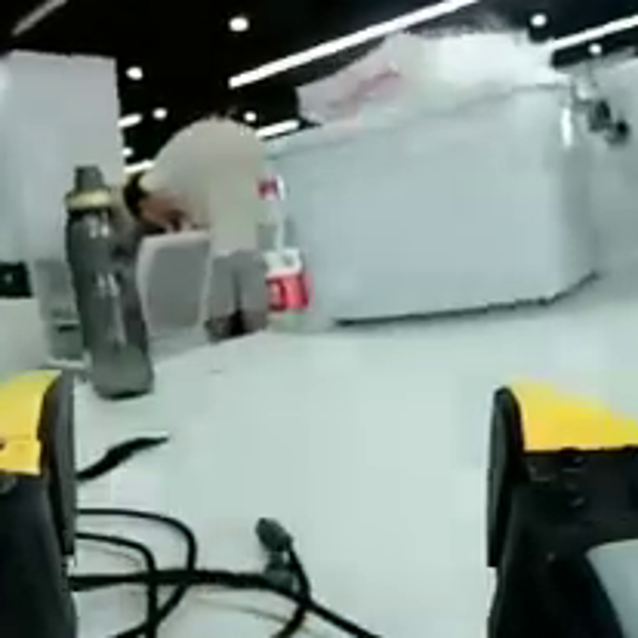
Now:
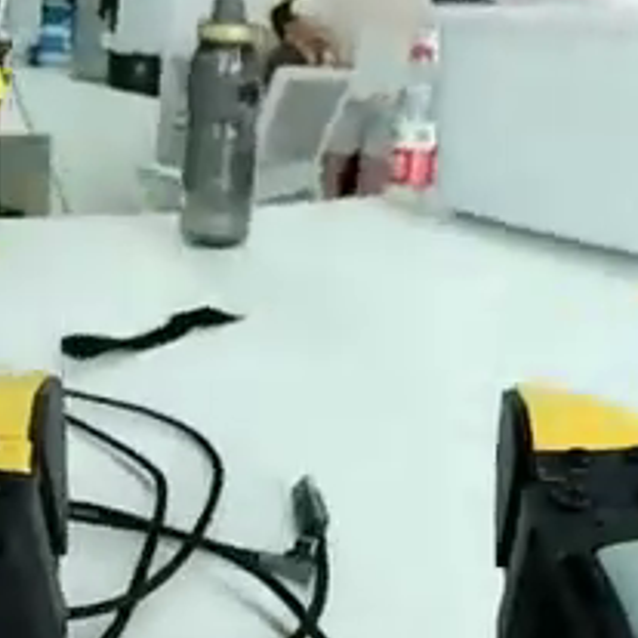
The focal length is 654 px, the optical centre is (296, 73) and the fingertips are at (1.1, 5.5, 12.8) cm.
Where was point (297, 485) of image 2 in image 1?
[258, 524]
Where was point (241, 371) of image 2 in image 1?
[185, 473]
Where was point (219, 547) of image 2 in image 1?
[208, 574]
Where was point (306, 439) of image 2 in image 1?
[259, 504]
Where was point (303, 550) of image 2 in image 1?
[279, 562]
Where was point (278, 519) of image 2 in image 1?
[251, 552]
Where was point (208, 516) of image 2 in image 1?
[191, 564]
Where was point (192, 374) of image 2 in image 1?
[141, 485]
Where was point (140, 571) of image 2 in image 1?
[151, 604]
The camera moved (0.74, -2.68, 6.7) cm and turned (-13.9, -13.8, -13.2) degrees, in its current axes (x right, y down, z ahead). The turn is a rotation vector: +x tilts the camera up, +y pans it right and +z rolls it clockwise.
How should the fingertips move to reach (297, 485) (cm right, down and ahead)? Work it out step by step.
Match in image 1: (258, 524)
Lens distortion: too large to triangulate
Depth by eye ~ 22.6 cm
Right of the camera ~ 0.0 cm
Down from the camera ~ 16.6 cm
Offset = (right, down, depth) - fingertips = (0.0, 16.6, 22.6) - (1.1, 5.5, 12.8) = (-1.1, 11.1, 9.8) cm
Is that point where the fingertips would close? no
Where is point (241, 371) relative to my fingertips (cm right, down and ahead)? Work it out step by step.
Match in image 1: (185, 473)
Lens distortion: too large to triangulate
Depth by eye ~ 35.6 cm
Right of the camera ~ -3.2 cm
Down from the camera ~ 17.6 cm
Offset = (right, down, depth) - fingertips = (-3.2, 17.6, 35.6) - (1.1, 5.5, 12.8) = (-4.3, 12.1, 22.8) cm
Is that point where the fingertips would close? no
